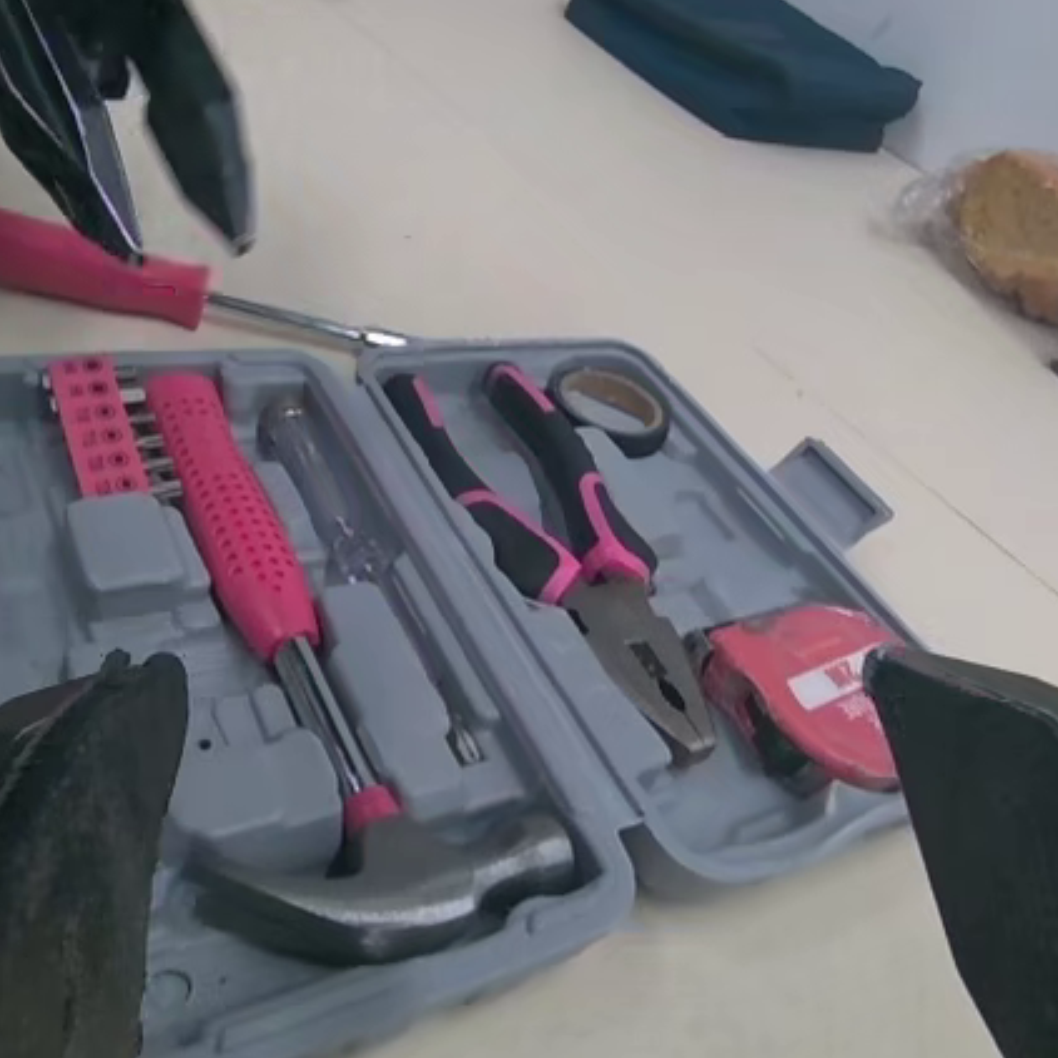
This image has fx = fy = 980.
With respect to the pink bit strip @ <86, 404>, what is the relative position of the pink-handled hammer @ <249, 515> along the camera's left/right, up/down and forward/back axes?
Right 47 mm / down 31 mm / back 16 mm
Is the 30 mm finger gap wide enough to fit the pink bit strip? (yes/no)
Yes
